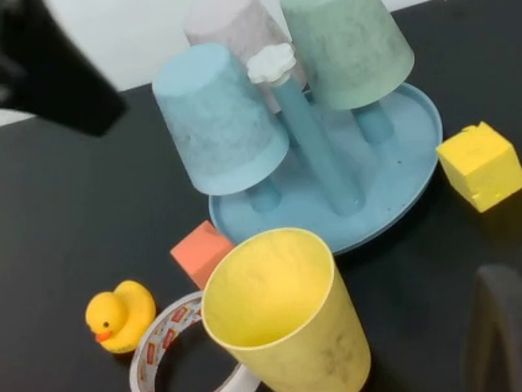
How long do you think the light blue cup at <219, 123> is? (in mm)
98 millimetres

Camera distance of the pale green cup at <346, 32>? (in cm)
46.9 centimetres

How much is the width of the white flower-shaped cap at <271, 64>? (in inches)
1.1 inches

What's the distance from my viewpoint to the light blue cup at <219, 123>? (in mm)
461 millimetres

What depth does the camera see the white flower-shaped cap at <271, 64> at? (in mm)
437 millimetres

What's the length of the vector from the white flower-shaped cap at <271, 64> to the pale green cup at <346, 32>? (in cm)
6.3 centimetres

